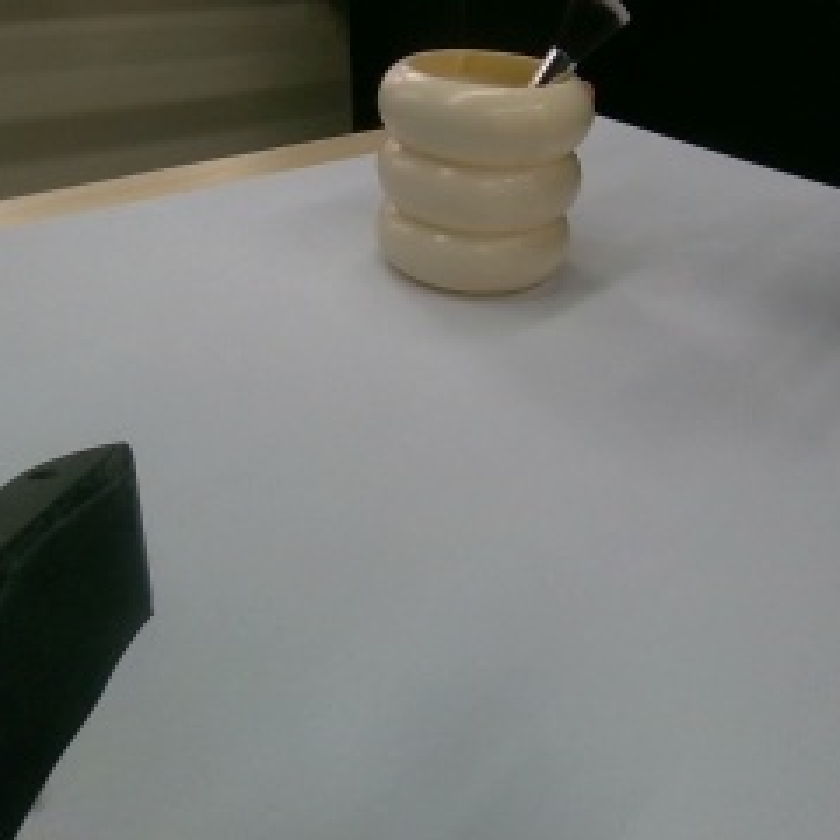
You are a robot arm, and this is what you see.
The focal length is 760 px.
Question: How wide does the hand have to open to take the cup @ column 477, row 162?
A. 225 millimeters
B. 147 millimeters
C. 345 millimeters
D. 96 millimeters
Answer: D

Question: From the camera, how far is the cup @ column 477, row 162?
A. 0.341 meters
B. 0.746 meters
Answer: A

